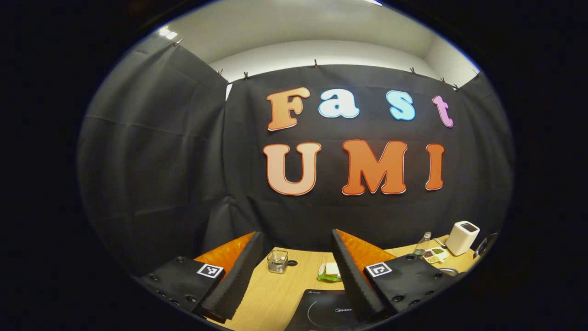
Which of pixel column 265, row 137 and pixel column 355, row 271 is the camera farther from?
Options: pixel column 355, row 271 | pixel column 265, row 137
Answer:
pixel column 265, row 137
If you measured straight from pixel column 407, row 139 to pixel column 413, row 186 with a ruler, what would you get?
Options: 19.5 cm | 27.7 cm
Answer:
27.7 cm
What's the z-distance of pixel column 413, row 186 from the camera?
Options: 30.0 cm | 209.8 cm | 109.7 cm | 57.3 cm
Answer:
57.3 cm
